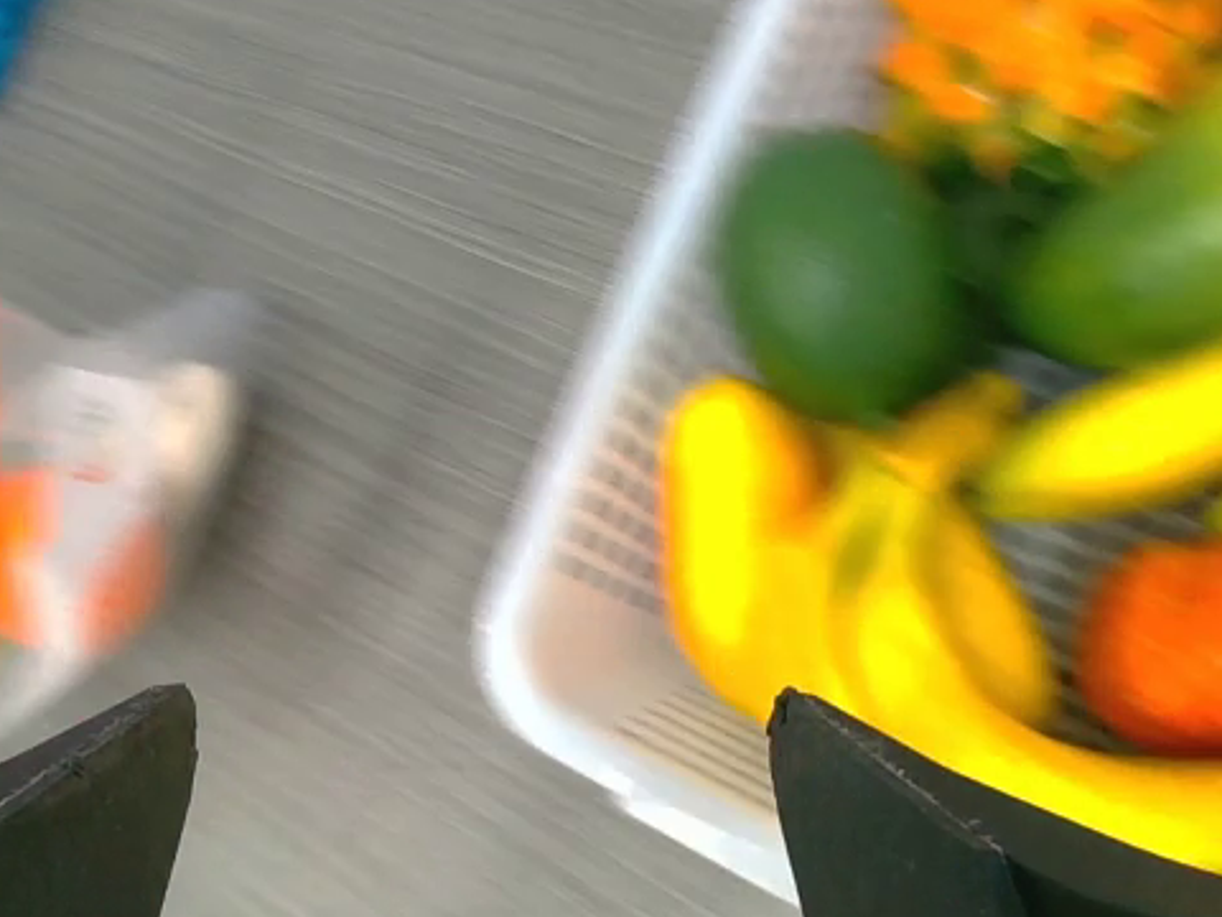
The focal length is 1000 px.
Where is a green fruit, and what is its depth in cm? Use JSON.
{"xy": [843, 306], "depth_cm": 26.5}
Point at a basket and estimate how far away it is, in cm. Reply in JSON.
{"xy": [584, 671], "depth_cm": 31.9}
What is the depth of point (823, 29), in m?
0.308
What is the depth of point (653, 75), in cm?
42.1
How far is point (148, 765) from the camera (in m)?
0.130
